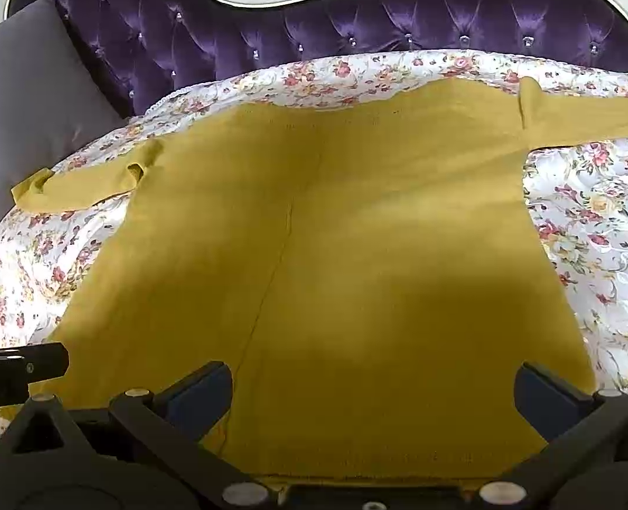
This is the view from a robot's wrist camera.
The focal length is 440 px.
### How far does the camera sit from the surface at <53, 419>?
approx. 2.9 inches

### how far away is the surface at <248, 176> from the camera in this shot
approx. 17.6 inches

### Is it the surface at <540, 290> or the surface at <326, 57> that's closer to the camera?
the surface at <540, 290>

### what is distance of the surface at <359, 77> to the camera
approx. 24.1 inches

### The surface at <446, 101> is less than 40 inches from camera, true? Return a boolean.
true

